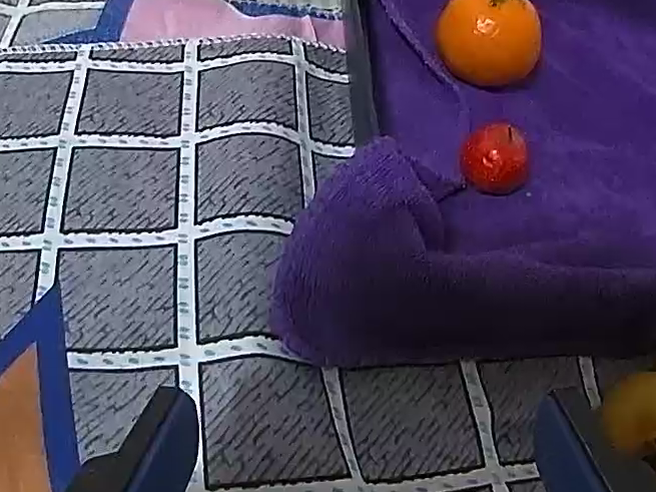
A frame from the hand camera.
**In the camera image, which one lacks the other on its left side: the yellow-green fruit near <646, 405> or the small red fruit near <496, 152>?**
the small red fruit

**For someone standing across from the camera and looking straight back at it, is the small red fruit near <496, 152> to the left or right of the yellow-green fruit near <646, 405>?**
right

